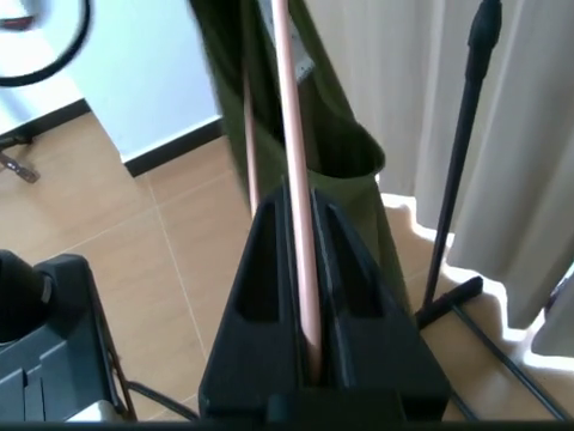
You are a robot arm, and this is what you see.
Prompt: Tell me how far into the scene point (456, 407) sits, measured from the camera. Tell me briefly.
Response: Somewhere near 0.949 m.

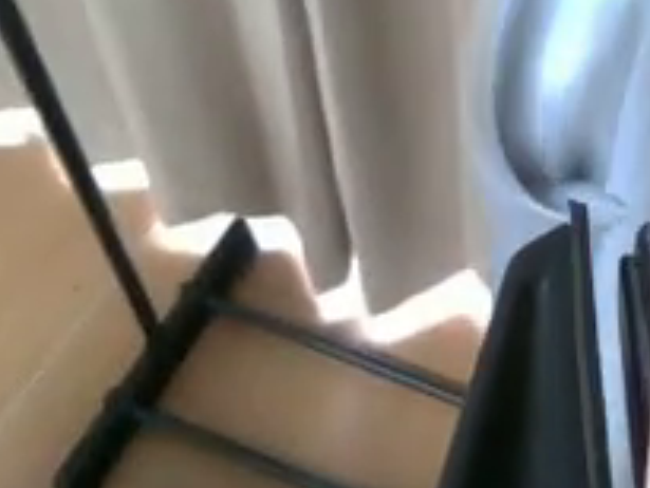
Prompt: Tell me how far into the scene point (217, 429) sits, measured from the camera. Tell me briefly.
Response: Somewhere near 1.217 m.

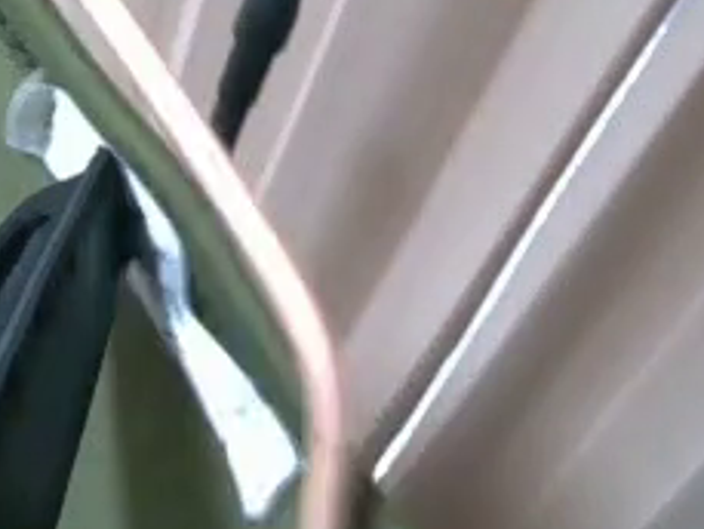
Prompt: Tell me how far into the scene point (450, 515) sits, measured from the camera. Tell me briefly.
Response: Somewhere near 0.856 m.

